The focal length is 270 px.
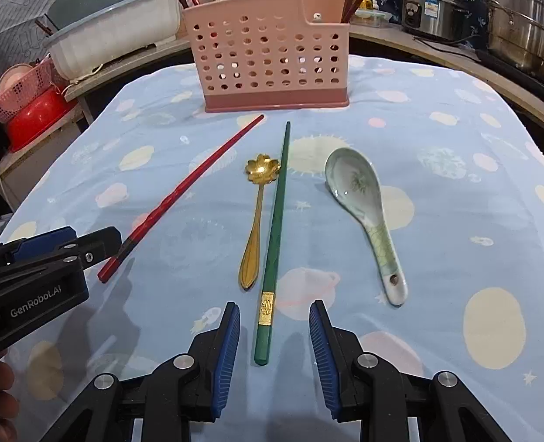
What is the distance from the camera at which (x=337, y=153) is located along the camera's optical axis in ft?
0.639

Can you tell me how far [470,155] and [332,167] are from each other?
6.32 inches

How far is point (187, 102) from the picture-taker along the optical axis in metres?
0.364

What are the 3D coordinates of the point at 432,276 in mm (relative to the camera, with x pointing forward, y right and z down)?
(143, 99, 32)

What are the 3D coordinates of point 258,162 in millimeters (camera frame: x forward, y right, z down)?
(223, -11, -49)

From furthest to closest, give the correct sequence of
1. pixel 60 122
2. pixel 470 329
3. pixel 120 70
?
pixel 60 122 → pixel 120 70 → pixel 470 329

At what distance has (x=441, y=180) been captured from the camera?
19.9 centimetres

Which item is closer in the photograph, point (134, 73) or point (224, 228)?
point (224, 228)

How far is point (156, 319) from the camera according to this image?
5.73 inches

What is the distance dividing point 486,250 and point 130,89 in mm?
637

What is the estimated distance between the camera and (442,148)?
23.0 cm

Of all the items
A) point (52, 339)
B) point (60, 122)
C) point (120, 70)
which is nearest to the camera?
point (52, 339)

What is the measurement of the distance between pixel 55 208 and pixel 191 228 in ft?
0.669

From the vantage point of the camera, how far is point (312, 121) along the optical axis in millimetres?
284

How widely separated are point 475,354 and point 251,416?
0.125 m

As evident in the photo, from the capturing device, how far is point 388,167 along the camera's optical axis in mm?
218

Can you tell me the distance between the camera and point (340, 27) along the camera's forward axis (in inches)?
9.15

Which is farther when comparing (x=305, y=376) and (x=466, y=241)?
(x=466, y=241)

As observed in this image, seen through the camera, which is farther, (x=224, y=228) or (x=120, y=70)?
(x=120, y=70)

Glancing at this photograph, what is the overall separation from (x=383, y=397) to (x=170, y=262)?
15.6cm

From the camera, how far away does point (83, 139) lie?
1.196 ft

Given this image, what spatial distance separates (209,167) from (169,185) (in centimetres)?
4.0

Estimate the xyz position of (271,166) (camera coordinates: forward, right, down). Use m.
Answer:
(0.220, 0.000, -0.045)
